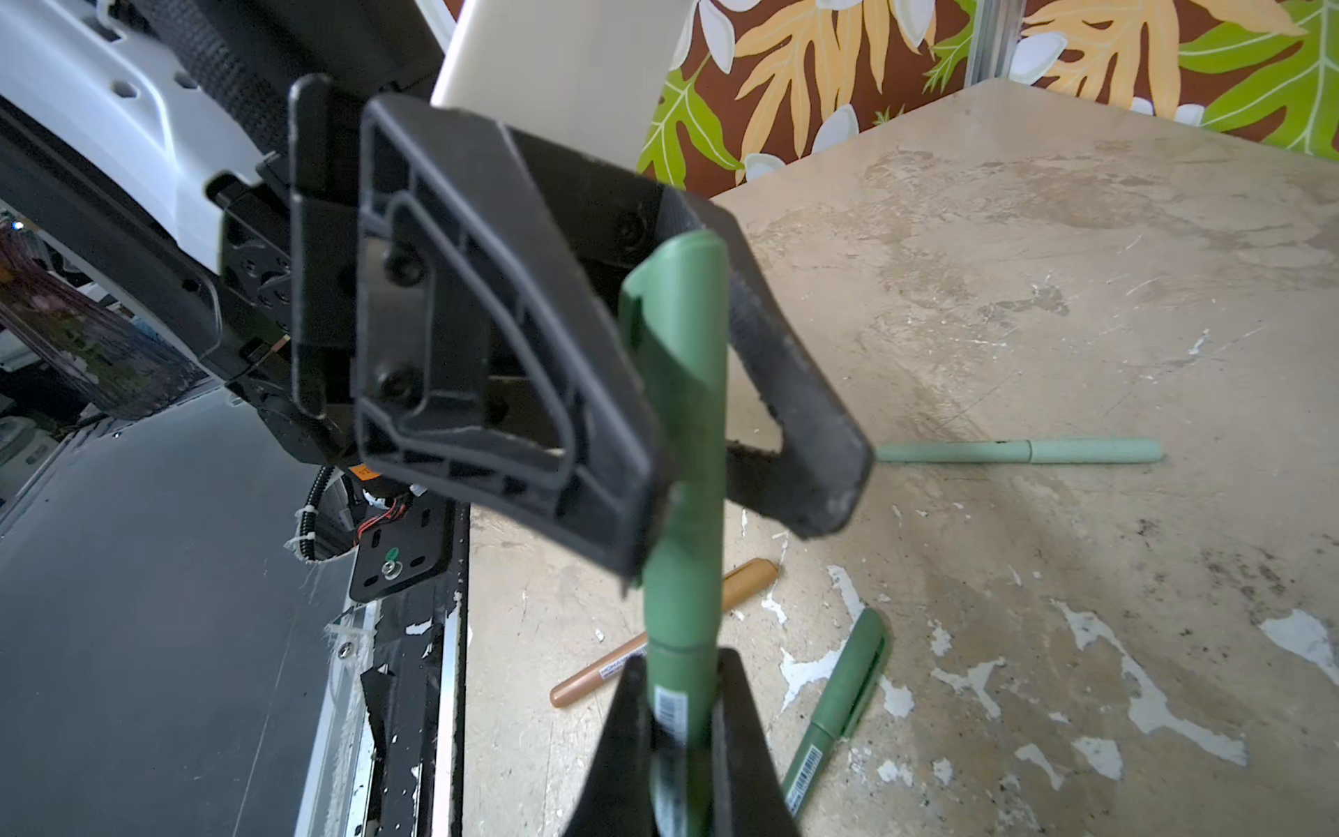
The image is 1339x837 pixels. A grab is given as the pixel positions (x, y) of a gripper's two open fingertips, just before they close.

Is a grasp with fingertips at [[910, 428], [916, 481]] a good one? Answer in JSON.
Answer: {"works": false, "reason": "slips"}

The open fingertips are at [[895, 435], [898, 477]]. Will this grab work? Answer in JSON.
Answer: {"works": false, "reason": "slips"}

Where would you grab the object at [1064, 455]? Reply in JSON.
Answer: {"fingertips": [[999, 435], [1011, 481]]}

